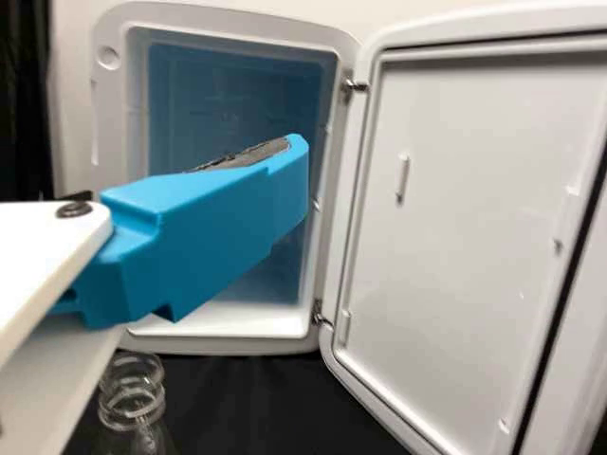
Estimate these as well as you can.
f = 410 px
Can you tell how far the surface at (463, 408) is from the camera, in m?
Estimated at 0.326 metres.
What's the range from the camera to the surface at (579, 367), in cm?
Approximately 25.1 centimetres.
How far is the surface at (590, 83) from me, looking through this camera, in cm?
That's 24.2 centimetres.
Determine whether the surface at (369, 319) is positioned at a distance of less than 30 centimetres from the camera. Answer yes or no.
no
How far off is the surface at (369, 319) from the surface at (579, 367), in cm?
Roughly 19.2 centimetres in a straight line.
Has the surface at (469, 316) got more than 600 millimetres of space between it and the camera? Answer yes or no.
no
